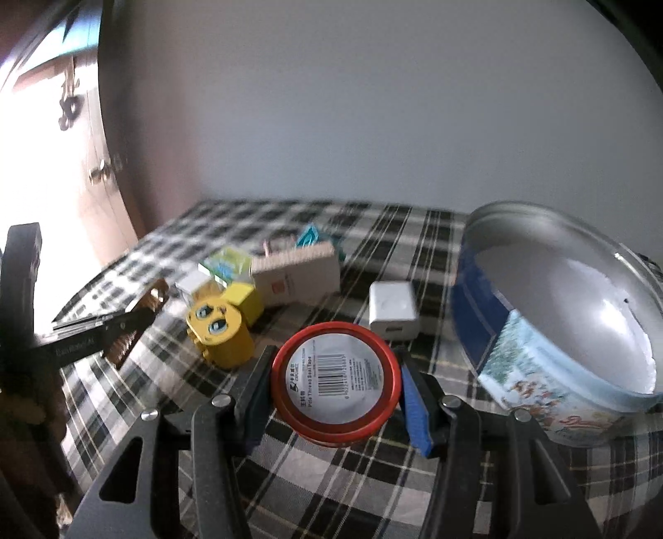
Query: How far back from the lens is the surface at 511,278? Measure in cm.
Result: ~21.8 cm
Query: Depth to the surface at 323,486, please. Measure in cm.
Result: ~11.0 cm
Query: Camera-to-surface at 325,405 range? Measure in cm.
Result: ~9.0 cm
Query: What's the 3D distance the surface at 232,368 to the surface at 325,405? Measure in cm.
Result: ~12.0 cm
